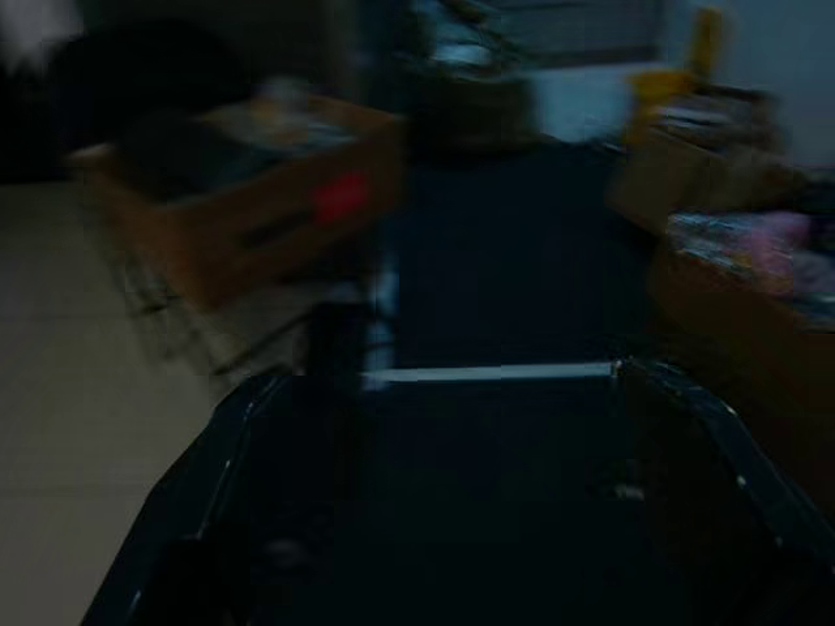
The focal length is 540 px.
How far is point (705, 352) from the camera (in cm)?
99.7
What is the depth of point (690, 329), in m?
1.016
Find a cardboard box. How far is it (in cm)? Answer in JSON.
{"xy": [218, 244], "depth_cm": 77.9}
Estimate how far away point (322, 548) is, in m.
0.897
